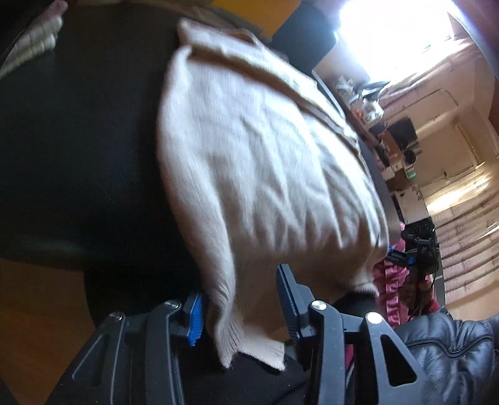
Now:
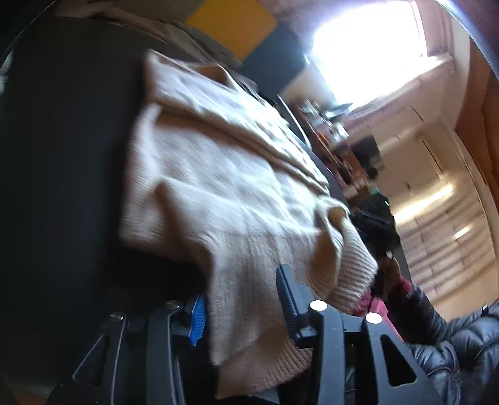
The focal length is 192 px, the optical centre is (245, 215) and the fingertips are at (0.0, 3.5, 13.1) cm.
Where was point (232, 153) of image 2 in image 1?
[258, 90]
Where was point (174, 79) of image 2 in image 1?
[205, 32]
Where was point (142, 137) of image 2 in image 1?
[176, 67]
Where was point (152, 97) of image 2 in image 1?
[184, 42]
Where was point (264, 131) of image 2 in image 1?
[289, 77]
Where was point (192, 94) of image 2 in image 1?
[220, 41]
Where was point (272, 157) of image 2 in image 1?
[298, 99]
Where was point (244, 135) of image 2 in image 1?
[269, 77]
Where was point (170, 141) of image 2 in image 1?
[201, 72]
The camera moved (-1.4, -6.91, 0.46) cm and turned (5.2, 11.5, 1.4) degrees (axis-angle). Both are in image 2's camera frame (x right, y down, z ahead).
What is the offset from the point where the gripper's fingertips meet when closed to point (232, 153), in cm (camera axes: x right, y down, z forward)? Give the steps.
In image 1: (258, 90)
Lens distortion: too large to triangulate
Estimated depth ≈ 20.6 cm
Right of the camera ≈ -1.5 cm
Down from the camera ≈ -6.9 cm
Offset = (right, down, depth) − fingertips = (-1.5, -6.9, 20.6) − (0.0, 3.5, 13.1) = (-1.5, -10.4, 7.5) cm
Would closing now pinch that exact spot? no
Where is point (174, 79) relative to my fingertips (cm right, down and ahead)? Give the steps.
In image 1: (205, 32)
Lens distortion: too large to triangulate
Estimated depth ≈ 17.3 cm
Right of the camera ≈ -8.4 cm
Down from the camera ≈ -16.0 cm
Offset = (right, down, depth) − fingertips = (-8.4, -16.0, 17.3) − (0.0, 3.5, 13.1) = (-8.4, -19.5, 4.2) cm
Would closing now pinch that exact spot? no
